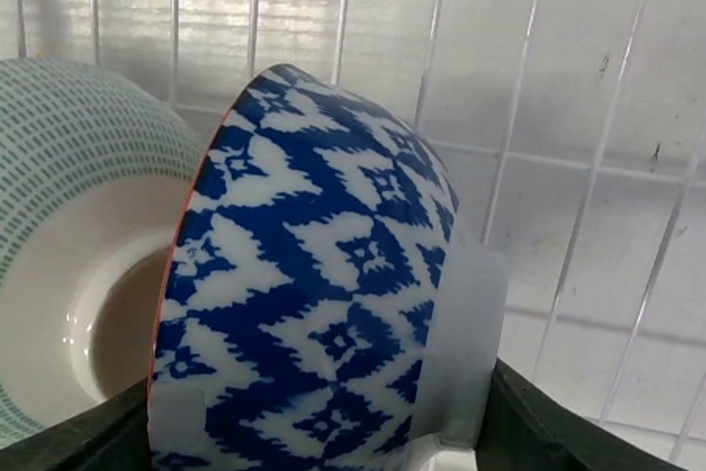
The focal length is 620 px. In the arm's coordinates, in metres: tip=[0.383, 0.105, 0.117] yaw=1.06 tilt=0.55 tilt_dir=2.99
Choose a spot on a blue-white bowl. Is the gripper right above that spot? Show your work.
Blue-white bowl: pixel (327, 337)
Going straight down, the gripper lands at: (337, 367)
Offset right in the image ≈ 0.010 m
Offset up in the image ≈ 0.029 m
Image right, in the arm's axes = (cos(yaw), sin(yaw)) = (cos(1.06), sin(1.06)) = (0.489, 0.872)
Image up, in the arm's axes = (-sin(yaw), cos(yaw)) = (-0.872, 0.489)
Move = offset right * image right + offset up * image up = 0.010 * (0.489, 0.872) + 0.029 * (-0.872, 0.489) = (-0.020, 0.023) m
Target = tip + move = (0.383, 0.105) + (-0.020, 0.023) = (0.363, 0.128) m
Distance to move = sqrt((-0.020)^2 + 0.023^2) = 0.030 m
Lined up (within 0.02 m)? 0.030 >= 0.02, so no
